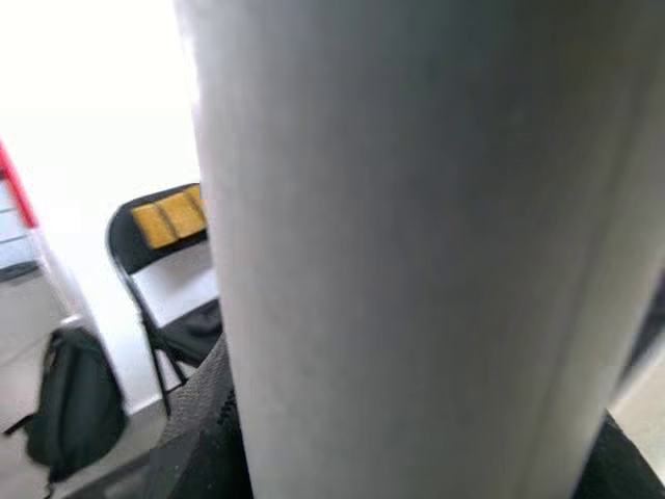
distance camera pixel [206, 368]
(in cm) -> The camera is 7.7 centimeters from pixel [206, 368].
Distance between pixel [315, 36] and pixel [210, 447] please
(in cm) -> Approximately 6.0 centimeters.
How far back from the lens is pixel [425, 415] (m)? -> It's roughly 0.052 meters from the lens.
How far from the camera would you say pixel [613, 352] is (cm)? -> Somewhere near 5.5 centimeters.
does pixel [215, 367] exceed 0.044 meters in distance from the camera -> Yes.
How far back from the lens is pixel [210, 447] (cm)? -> About 6.5 centimeters.
